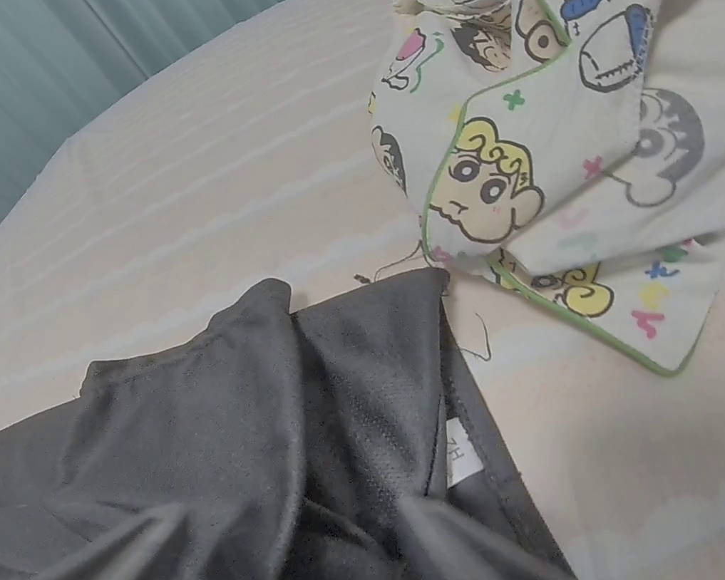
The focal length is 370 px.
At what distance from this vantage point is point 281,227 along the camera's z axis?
0.729ft

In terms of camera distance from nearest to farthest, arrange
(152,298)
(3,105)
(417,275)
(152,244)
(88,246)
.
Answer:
(417,275)
(152,298)
(152,244)
(88,246)
(3,105)

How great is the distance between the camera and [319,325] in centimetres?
15.8

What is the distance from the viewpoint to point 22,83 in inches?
40.07

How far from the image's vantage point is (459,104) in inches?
5.60

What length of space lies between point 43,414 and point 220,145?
28.8cm

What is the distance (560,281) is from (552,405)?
44 millimetres

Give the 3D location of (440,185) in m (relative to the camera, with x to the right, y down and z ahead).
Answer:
(0.027, -0.036, 0.128)

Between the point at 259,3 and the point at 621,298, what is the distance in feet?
4.982

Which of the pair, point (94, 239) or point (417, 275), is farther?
point (94, 239)

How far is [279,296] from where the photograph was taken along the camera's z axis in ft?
0.590

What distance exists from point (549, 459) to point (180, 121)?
0.544 meters

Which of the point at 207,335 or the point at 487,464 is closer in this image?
the point at 487,464

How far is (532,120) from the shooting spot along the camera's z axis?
4.63 inches

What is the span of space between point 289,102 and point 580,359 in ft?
1.087

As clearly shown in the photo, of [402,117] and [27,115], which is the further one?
[27,115]

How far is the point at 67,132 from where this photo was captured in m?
1.258

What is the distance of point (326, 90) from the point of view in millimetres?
327

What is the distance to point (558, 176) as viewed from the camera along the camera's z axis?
10.6cm

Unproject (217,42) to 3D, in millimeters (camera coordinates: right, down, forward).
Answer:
(-341, -645, 803)

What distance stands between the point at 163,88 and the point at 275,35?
1.015 ft

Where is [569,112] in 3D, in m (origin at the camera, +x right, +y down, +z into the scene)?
(0.064, -0.053, 0.103)

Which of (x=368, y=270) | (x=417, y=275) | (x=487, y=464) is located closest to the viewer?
(x=487, y=464)
